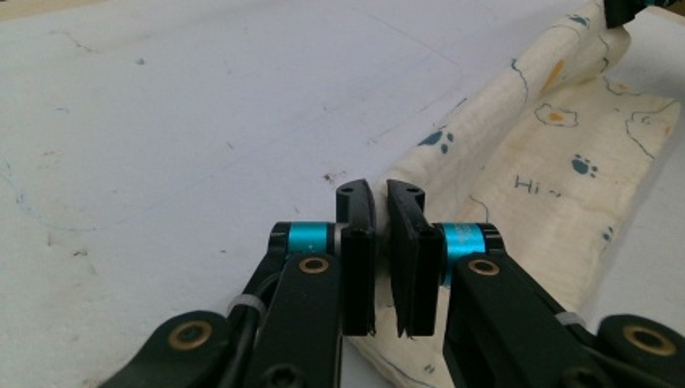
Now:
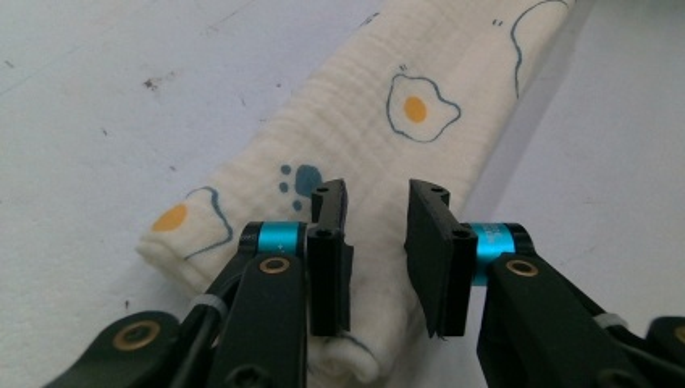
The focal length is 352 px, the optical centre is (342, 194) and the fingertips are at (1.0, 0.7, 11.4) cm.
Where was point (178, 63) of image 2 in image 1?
[348, 164]
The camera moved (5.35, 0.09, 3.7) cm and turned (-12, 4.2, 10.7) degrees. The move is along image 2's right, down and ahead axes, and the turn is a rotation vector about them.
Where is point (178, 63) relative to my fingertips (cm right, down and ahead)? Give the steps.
In image 1: (348, 164)
Lens distortion: small
Without the rotation = (348, 164) rotated by (12, -4.2, -10.7) degrees = (309, 89)
Shift in x = 309 - 178 = 131 px
Pixels from centre = 309 - 342 = -33 px
Depth = (focal length * move right - pixels from centre * move ahead) / shift = (352 * 5.35 - (-33) * 3.7) / 131 = (1883.2 - (-122.1)) / 131 = 2005.3 / 131 = 15.3 cm
Right of the camera = (x - centre x) * depth / focal length = (178 - 342) * 15.3 / 352 = -7.1 cm
Down from the camera = (y - centre y) * depth / focal length = (63 - 194) * 15.3 / 352 = -5.7 cm
Offset = (right, down, depth) - fingertips = (-7.1, -5.7, 15.3) - (1.0, 0.7, 11.4) = (-8.1, -6.4, 3.9) cm
Would the fingertips close on that exact spot? no
